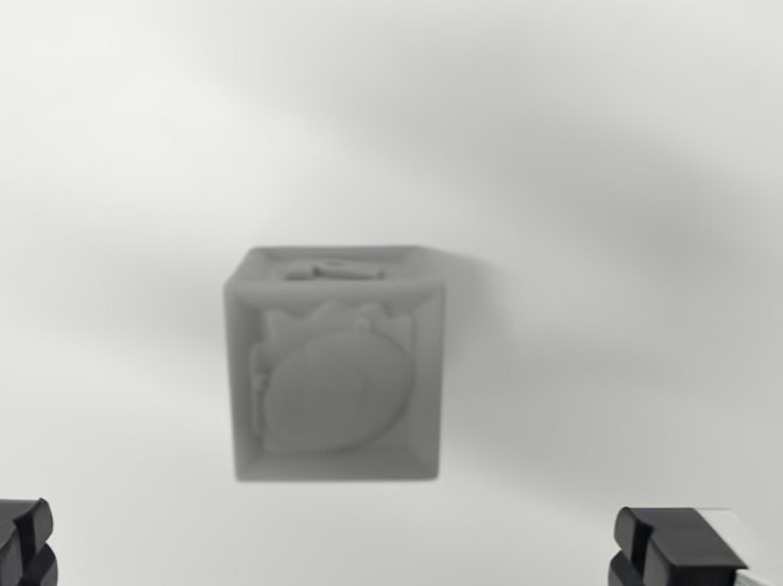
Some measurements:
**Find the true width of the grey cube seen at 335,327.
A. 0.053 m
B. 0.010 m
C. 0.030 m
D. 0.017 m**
A. 0.053 m

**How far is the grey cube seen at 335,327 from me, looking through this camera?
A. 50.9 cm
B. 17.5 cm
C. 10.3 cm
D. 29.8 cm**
B. 17.5 cm

